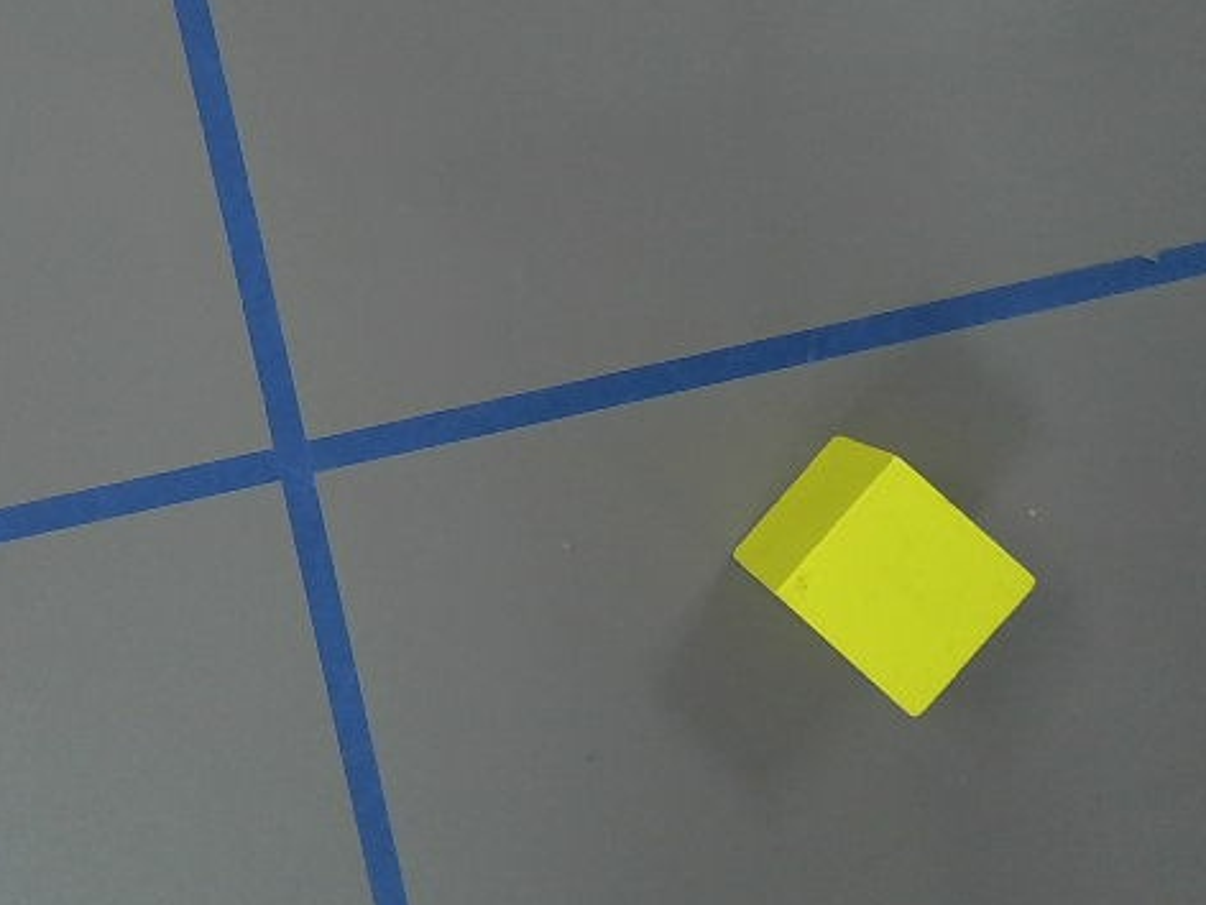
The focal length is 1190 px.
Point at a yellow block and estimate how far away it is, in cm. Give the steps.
Position in the image: (862, 548)
Edge pixels: (822, 637), (944, 500)
Span in the image = √((944 − 822)² + (637 − 500)²) = 183 px
Actual span ≈ 4.8 cm
Depth = focal length × actual span / span in the image = 1190 × 4.8 / 183 = 31.2 cm
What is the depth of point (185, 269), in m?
0.356
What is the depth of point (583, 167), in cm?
35.6
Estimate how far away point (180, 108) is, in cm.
35.4
